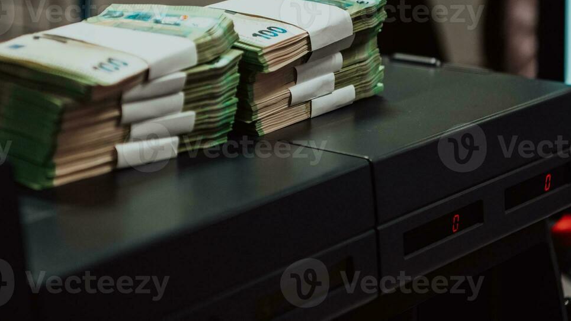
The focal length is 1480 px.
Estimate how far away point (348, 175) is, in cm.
68.1
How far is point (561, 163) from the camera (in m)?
0.799
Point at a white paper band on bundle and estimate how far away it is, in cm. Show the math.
Location: (136, 46)
Endpoints: (44, 32), (195, 60)
Size in the image = √((195 - 44)² + (60 - 32)²) = 154 px
Actual size ≈ 7.3 cm
Depth = focal length · actual size / size in the image = 1480 · 7.3 / 154 = 70.2 cm
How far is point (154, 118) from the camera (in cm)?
69.5
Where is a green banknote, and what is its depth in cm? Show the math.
Location: (175, 25)
Endpoints: (91, 18), (236, 37)
Size in the image = √((236 - 91)² + (37 - 18)²) = 146 px
Actual size ≈ 7.2 cm
Depth = focal length · actual size / size in the image = 1480 · 7.2 / 146 = 73.0 cm
